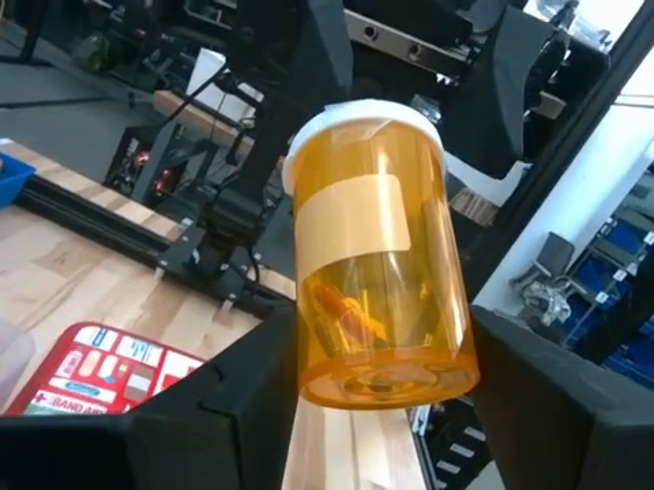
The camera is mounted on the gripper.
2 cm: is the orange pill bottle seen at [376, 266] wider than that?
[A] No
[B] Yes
[B]
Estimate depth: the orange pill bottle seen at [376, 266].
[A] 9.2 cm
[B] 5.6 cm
[A]
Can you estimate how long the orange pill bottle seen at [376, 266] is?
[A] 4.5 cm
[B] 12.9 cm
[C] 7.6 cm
[C]
